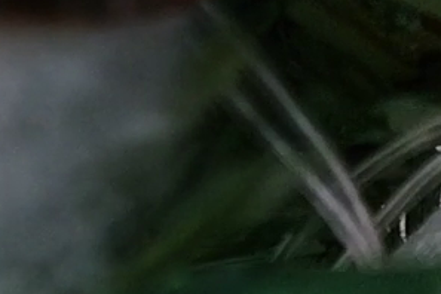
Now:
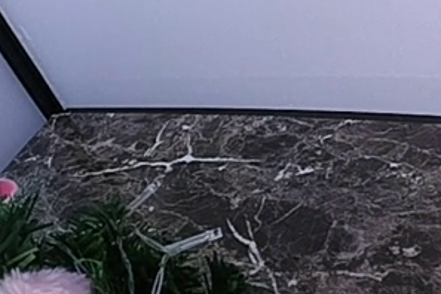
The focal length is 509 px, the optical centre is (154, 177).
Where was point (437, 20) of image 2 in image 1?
out of view
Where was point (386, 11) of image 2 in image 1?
out of view
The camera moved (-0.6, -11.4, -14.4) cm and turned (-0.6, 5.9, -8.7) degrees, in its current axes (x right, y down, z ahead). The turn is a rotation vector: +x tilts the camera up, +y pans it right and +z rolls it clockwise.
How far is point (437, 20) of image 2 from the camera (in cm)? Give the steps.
Match in image 1: out of view, so can't triangulate
Depth by eye: about 44.0 cm
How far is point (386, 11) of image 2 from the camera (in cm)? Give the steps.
Match in image 1: out of view, so can't triangulate
Depth by eye: about 46.6 cm
